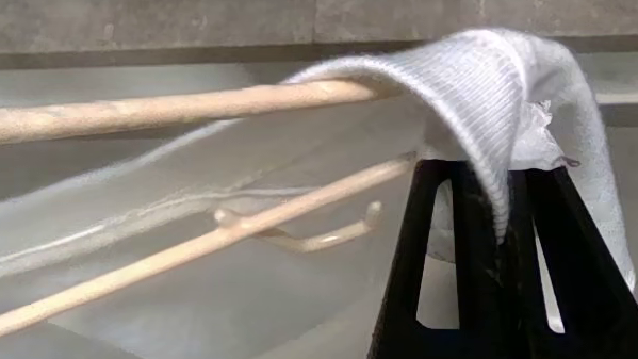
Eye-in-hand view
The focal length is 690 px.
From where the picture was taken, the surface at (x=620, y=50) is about 733 millimeters away.
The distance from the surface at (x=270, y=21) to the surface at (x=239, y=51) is 51 millimeters.
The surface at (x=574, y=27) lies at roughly 699 millimeters from the camera.
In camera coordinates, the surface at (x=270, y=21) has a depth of 786 millimeters.
